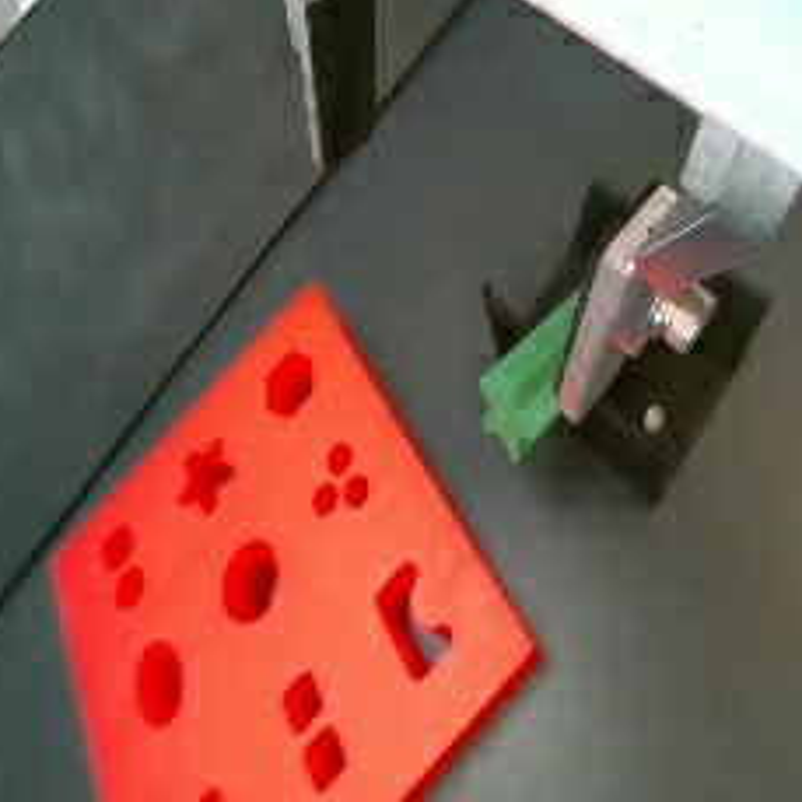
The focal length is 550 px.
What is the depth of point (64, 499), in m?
0.44
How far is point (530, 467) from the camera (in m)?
0.35
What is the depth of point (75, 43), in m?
0.41
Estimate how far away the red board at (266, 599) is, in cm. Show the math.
Physical size ≈ 23.8 cm
Edges: (84, 710), (440, 494)
Apparent size = √((440 - 84)² + (710 - 494)²) = 416 px
Depth = focal length · physical size / apparent size = 550 · 23.8 / 416 = 31.5 cm
